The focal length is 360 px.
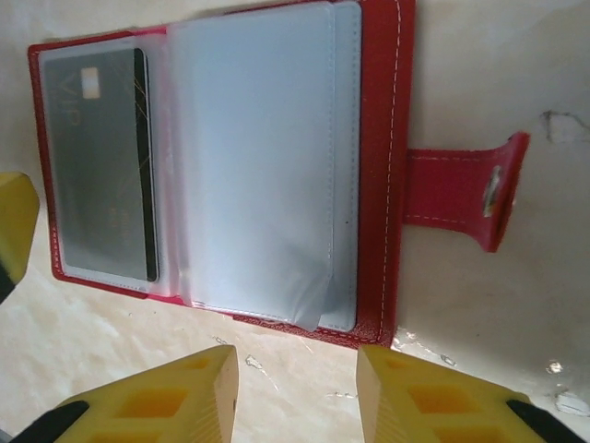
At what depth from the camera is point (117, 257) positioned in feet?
0.490

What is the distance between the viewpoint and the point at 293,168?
0.386 ft

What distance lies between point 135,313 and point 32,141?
97 mm

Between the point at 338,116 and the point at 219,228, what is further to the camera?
the point at 219,228

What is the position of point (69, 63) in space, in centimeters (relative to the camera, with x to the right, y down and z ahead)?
(-9.0, -6.5, 14.3)

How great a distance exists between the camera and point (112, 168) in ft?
0.462

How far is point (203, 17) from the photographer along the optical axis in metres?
0.122

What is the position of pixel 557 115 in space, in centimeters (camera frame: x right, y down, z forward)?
(6.3, -2.6, 8.6)

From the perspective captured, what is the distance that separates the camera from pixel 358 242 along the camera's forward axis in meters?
0.111

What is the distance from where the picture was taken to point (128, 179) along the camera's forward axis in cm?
13.9

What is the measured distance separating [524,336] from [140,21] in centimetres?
16.4

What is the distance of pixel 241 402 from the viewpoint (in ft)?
0.484

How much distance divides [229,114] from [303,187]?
0.037 metres

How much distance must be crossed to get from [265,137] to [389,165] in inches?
1.66

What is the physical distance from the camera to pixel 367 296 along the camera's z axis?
0.113m

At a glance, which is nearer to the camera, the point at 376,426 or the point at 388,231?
the point at 376,426

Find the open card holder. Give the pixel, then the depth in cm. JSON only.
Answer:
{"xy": [380, 138], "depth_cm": 10.2}

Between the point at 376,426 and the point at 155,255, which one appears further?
the point at 155,255
